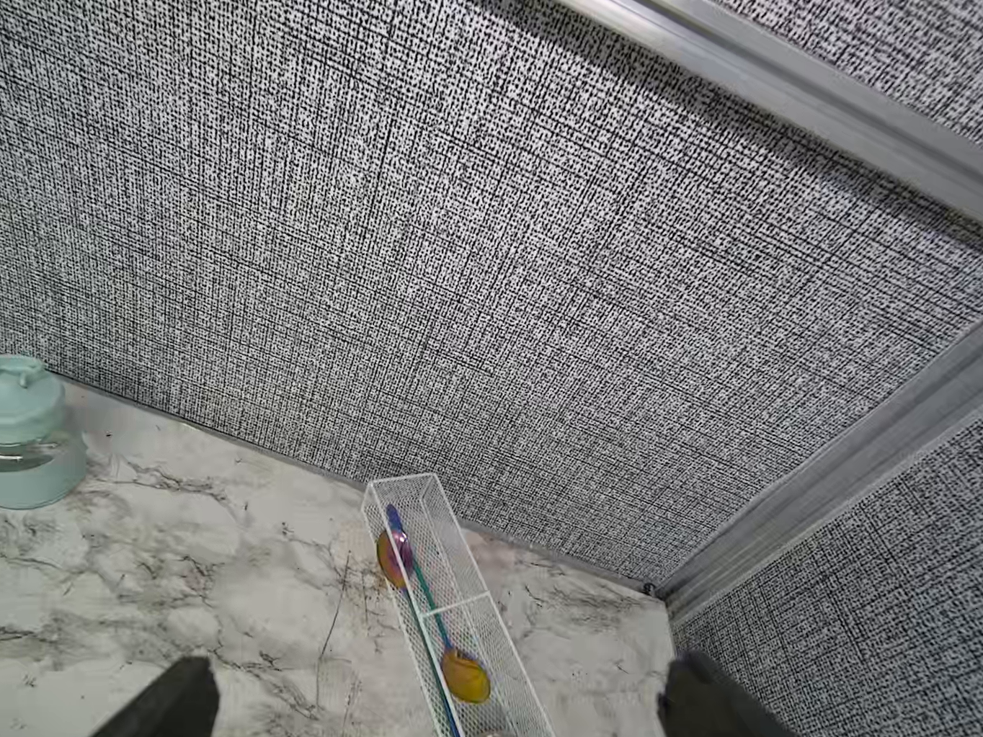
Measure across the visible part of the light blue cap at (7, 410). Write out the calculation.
True size ≈ 7.1 cm
Edges: (7, 355), (7, 443)
Size in pixels = 443 - 355 = 88 px
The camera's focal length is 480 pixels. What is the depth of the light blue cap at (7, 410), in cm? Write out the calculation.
Depth = focal length · true size / size in pixels = 480 · 7.1 / 88 = 38.7 cm
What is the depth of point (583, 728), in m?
0.472
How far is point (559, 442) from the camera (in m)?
0.540
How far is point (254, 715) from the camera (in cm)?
38.6
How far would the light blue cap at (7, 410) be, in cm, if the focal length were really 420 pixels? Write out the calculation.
Depth = focal length · true size / size in pixels = 420 · 7.1 / 88 = 33.9 cm
